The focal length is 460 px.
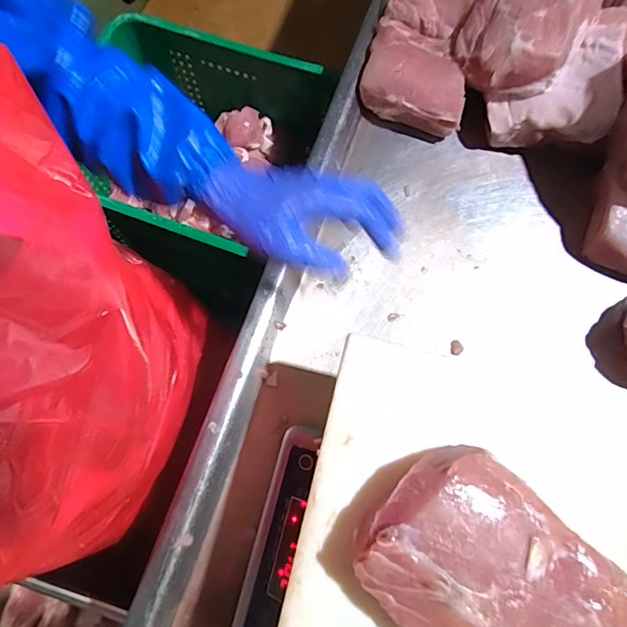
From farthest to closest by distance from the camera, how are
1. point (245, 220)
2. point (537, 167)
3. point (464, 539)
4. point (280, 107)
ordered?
point (280, 107)
point (537, 167)
point (245, 220)
point (464, 539)

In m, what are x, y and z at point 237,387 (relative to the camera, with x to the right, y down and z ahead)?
(-0.084, 0.080, 0.504)

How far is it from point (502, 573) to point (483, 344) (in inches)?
10.79

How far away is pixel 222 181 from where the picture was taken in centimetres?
35.4

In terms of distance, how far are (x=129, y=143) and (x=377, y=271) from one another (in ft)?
1.058

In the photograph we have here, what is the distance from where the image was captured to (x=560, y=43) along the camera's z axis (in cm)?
48.8

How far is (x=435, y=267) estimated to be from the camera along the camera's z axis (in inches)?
22.46

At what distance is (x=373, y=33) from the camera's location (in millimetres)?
618

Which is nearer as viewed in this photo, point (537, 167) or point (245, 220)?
point (245, 220)

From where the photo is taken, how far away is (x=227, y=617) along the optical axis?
0.476 m

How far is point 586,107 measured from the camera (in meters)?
0.529

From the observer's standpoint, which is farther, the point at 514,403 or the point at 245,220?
the point at 514,403

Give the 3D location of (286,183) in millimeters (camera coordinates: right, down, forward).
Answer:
(-22, -106, 364)

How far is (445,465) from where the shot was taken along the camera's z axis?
1.095 ft

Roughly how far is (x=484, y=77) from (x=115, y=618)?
2.635ft

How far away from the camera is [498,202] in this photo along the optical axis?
589mm

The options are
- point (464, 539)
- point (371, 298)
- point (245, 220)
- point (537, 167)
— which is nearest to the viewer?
point (464, 539)

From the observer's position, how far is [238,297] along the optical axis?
0.885 m

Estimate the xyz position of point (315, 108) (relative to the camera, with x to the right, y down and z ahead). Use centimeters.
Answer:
(0.3, -36.2, 78.4)

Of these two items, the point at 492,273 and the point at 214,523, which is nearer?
the point at 214,523

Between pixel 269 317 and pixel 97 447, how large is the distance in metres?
0.268

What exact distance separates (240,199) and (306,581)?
294 millimetres

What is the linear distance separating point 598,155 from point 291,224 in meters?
0.483
